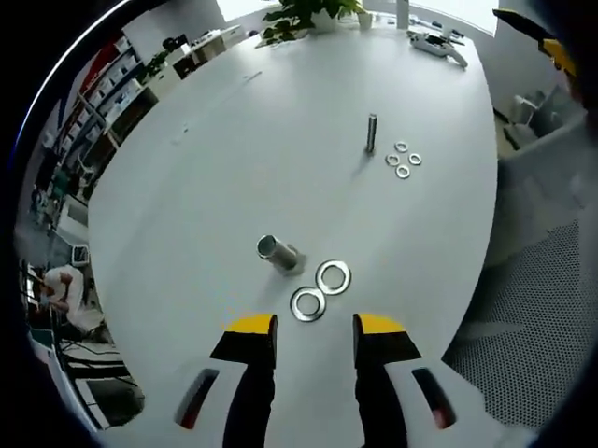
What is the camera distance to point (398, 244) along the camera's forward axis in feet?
0.63

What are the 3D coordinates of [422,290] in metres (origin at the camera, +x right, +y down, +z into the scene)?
(0.112, 0.063, 0.172)

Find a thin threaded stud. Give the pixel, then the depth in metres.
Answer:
[371,133], 0.202 metres

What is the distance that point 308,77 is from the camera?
0.34 metres

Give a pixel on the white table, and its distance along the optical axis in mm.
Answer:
(234, 159), 273 mm

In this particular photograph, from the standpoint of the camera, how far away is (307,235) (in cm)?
21.2

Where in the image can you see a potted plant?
[299, 14]

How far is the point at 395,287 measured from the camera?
0.18 metres

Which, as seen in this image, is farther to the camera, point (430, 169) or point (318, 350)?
point (430, 169)

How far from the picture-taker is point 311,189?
23.1 centimetres

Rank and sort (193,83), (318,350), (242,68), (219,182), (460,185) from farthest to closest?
(193,83) > (242,68) > (219,182) > (460,185) > (318,350)

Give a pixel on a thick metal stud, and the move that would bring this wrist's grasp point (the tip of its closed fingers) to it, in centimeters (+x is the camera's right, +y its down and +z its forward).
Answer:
(277, 253), offset (-2.4, -3.2, 2.4)

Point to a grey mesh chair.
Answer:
(533, 280)

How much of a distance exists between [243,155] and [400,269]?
0.26 m

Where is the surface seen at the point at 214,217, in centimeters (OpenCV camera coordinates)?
(-13.2, -1.6, 24.2)

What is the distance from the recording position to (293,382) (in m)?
0.16

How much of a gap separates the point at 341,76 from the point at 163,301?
52.1 centimetres

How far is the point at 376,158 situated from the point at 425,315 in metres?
0.19

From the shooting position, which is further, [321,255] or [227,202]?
[227,202]

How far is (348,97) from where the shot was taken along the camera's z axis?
287 millimetres

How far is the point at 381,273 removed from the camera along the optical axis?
18.5cm

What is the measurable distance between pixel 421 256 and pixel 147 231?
16.59 inches
